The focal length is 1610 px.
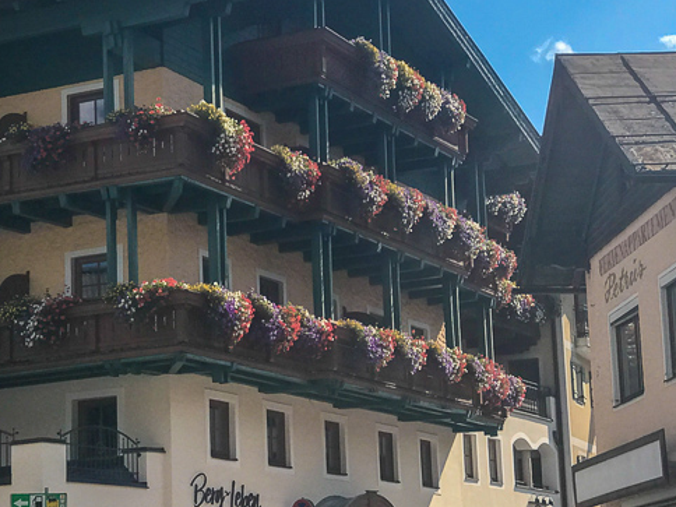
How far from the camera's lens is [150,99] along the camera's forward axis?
30826mm

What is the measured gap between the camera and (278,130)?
34.6m

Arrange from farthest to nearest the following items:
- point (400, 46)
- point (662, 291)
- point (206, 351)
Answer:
point (400, 46)
point (206, 351)
point (662, 291)

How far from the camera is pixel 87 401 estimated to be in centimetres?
3005

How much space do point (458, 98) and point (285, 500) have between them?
12.1 metres

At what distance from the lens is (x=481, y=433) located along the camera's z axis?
4341cm

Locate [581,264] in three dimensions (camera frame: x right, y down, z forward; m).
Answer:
(3.91, 0.18, 26.02)

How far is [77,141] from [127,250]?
223 centimetres

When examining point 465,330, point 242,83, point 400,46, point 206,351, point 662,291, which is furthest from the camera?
point 465,330

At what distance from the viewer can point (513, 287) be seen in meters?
41.5

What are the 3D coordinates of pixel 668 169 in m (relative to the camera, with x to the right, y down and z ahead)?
(3.79, -0.96, 18.70)

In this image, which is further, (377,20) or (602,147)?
(377,20)

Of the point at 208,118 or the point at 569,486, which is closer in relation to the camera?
the point at 208,118

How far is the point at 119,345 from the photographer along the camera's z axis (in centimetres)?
2770

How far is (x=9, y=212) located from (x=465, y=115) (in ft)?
42.5

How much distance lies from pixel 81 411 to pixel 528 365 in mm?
22701

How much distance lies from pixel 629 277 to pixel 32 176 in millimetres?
11514

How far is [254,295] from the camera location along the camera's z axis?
96.0 feet

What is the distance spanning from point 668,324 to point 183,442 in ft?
35.0

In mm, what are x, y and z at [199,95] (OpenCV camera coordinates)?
(-2758, -3133, 31842)

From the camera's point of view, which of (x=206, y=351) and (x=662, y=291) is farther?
(x=206, y=351)

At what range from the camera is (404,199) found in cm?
3464

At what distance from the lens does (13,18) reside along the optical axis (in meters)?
30.4
